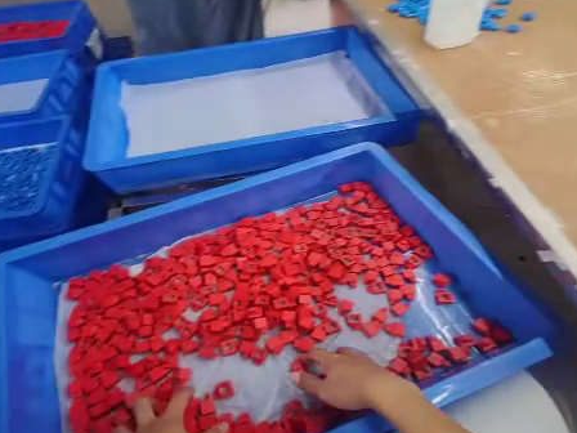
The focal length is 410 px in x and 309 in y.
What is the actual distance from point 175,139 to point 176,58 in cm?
25.7

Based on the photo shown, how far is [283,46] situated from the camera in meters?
0.89

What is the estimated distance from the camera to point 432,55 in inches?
24.54

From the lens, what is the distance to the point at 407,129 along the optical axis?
0.74 metres

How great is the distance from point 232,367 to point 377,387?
0.824 ft

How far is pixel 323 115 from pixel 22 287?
0.70 metres

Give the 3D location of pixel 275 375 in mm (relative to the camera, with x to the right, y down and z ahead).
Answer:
(-16, 266, 593)

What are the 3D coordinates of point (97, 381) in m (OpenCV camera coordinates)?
(-0.252, 0.281, 0.609)

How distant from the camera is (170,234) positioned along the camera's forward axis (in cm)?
72.2

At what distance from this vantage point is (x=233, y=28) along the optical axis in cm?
91.4

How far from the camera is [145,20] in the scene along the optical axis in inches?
38.89

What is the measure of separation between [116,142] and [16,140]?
744 mm

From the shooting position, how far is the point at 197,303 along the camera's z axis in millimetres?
657

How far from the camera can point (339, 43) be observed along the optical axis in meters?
0.90

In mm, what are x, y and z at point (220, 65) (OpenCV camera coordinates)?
(-162, -472, 909)

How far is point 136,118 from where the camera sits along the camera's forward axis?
97.9 cm

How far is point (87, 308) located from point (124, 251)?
4.63 inches
